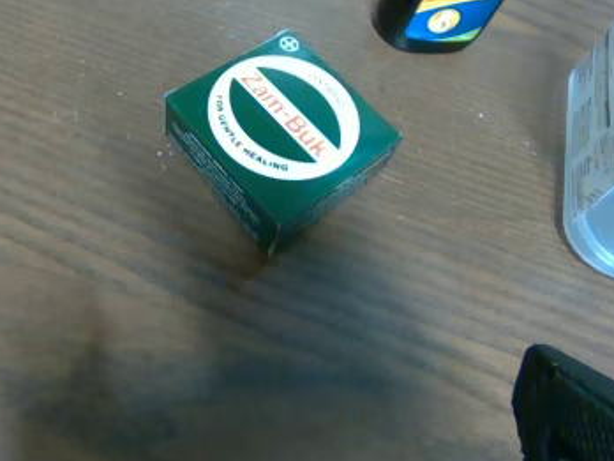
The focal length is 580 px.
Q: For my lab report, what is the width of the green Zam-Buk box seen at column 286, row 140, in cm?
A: 6.5 centimeters
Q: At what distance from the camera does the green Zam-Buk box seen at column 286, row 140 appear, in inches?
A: 8.0 inches
